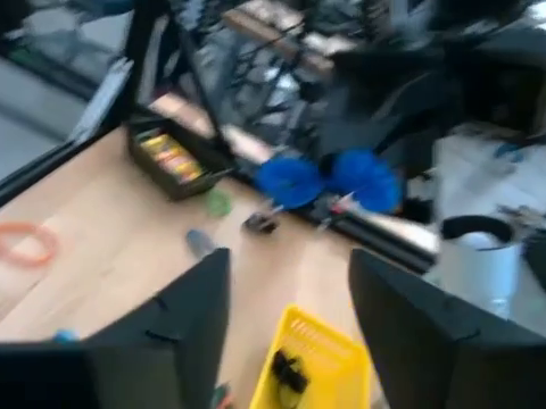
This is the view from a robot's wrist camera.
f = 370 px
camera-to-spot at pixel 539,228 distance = 314.6 centimeters
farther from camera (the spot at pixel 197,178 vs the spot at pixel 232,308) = The spot at pixel 197,178
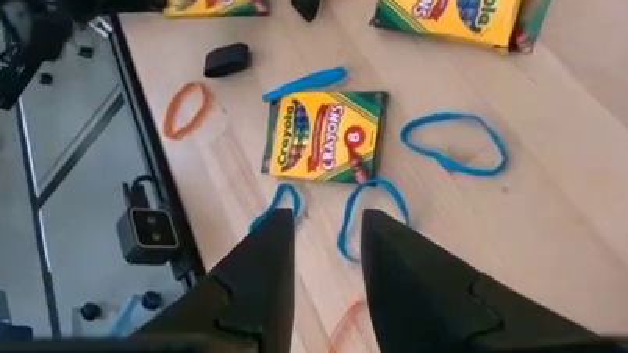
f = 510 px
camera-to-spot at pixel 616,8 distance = 29.8 centimeters
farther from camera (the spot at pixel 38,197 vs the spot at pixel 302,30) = The spot at pixel 38,197
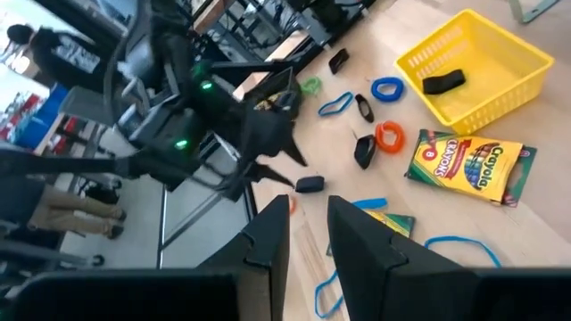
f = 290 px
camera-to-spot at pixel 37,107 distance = 356.7 centimeters
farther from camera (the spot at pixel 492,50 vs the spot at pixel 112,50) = The spot at pixel 112,50
